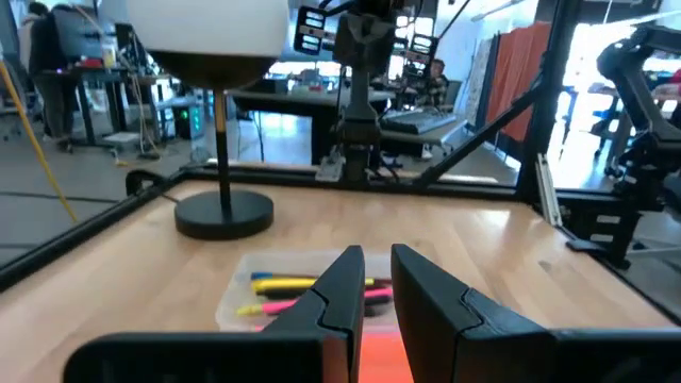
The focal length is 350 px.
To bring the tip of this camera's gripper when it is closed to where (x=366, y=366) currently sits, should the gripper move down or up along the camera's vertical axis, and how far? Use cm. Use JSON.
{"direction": "down", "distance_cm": 12.1}

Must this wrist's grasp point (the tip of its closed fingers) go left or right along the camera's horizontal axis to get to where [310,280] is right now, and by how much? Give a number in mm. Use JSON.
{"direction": "left", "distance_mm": 48}

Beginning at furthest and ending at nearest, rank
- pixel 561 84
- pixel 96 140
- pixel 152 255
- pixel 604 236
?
pixel 96 140, pixel 604 236, pixel 561 84, pixel 152 255

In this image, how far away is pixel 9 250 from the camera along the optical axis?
1.958m

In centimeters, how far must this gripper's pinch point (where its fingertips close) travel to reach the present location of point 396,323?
26.6

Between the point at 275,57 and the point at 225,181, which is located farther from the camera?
the point at 225,181

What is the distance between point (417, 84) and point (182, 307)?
39.2 centimetres

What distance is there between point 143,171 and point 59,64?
3.955 m

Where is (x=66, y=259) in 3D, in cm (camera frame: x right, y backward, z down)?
(-35.2, -43.3, 8.1)

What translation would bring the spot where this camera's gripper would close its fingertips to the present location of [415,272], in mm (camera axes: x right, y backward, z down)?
(7, 26, 0)

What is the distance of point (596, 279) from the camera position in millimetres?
456

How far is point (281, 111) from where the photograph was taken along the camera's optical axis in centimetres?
123.7

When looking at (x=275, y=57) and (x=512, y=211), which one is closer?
(x=275, y=57)

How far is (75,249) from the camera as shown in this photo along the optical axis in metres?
0.456

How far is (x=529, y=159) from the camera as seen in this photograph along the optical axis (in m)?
0.701

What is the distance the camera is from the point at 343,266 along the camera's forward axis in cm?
8.7

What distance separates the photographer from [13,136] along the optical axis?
14.072ft

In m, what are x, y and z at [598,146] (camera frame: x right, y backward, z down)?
(2.798, -3.736, -0.535)

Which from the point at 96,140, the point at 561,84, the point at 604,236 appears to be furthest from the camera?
the point at 96,140

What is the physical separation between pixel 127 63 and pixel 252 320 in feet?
14.015

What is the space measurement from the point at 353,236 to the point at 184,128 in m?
4.661

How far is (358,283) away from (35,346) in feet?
1.227

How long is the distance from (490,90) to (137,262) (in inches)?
154.38

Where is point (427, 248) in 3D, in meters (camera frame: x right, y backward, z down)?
(0.125, -0.513, 0.079)

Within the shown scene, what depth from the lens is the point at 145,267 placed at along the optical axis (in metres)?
0.426

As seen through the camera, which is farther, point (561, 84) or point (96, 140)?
point (96, 140)

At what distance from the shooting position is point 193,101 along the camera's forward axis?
4.492 m
